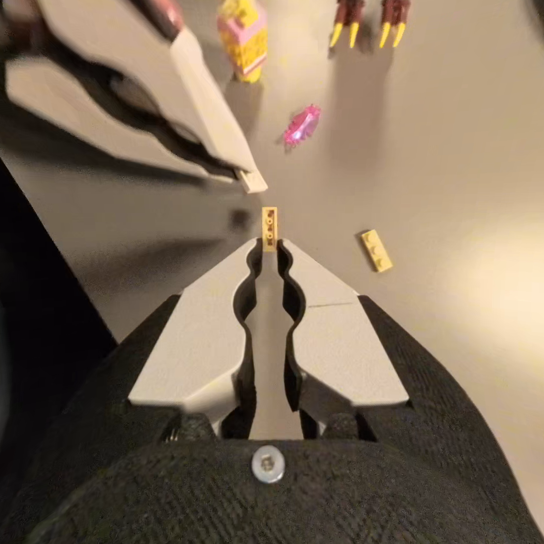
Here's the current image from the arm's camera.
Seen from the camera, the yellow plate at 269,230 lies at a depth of 15.2cm.
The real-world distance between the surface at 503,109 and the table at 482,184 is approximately 4.7cm.
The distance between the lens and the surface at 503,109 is 16.9cm.
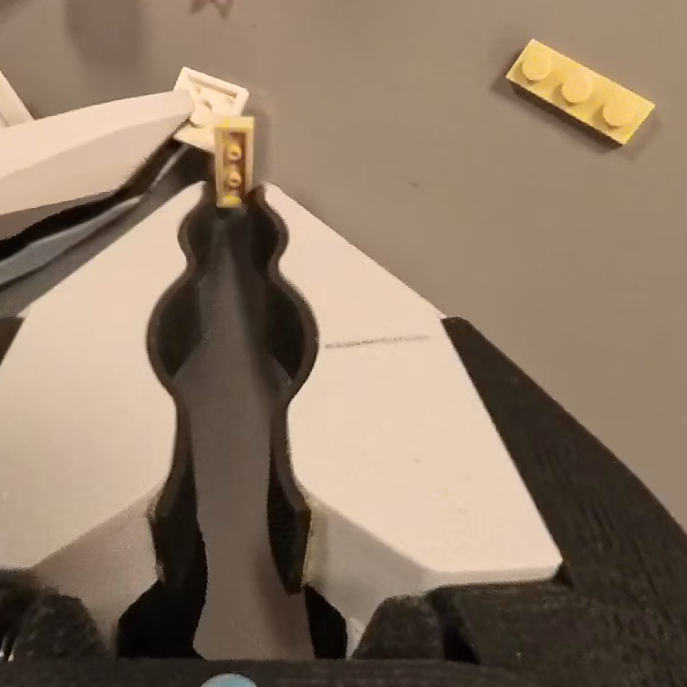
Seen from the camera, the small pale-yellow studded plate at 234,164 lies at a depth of 14.4cm.
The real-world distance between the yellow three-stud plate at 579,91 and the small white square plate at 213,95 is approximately 7.6cm.
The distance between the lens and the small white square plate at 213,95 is 14.7cm.
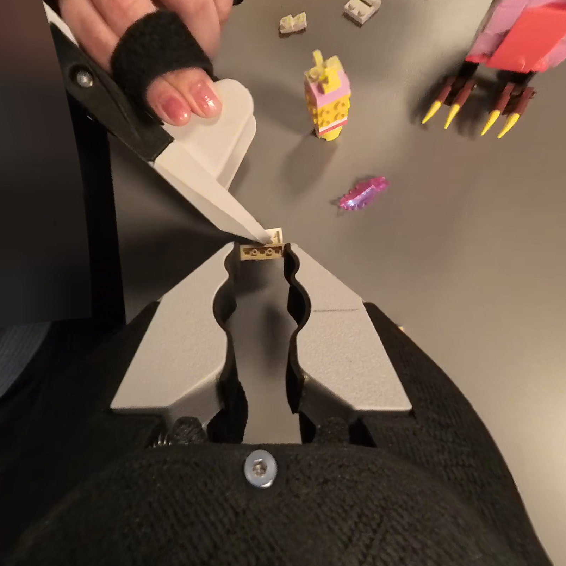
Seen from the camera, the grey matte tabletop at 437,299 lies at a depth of 15.1cm.
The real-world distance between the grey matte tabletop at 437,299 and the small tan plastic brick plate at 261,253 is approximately 9.4cm.
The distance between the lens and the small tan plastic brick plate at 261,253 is 15.3cm.
